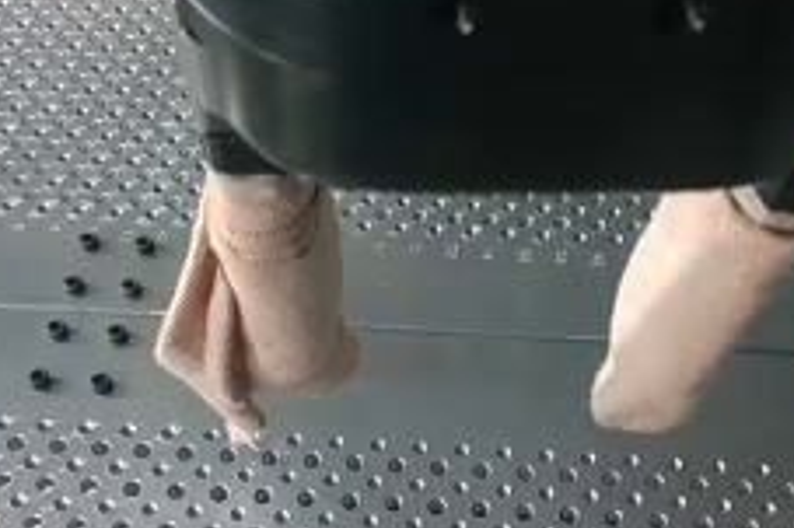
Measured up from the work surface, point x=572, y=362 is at 0.0 in.
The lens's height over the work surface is 17.5 in.
